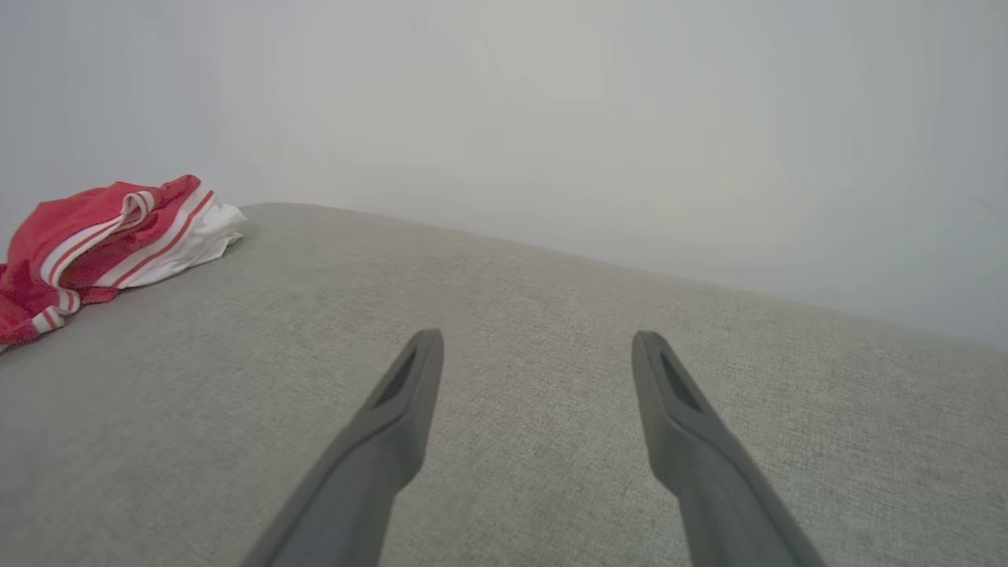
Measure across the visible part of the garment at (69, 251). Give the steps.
Real size ≈ 8.7 cm
Opposite edges: (46, 201), (93, 304)
Size in pixels = √((93 − 46)² + (304 − 201)²) = 113 px
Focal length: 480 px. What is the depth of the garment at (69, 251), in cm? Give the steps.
Depth = focal length × real size ÷ size in pixels = 480 × 8.7 ÷ 113 = 37.0 cm
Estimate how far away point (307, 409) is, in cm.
25.0
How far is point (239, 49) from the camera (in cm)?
65.9
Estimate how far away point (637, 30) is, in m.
0.40
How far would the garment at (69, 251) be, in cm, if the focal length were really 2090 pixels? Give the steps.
Depth = focal length × real size ÷ size in pixels = 2090 × 8.7 ÷ 113 = 160.9 cm
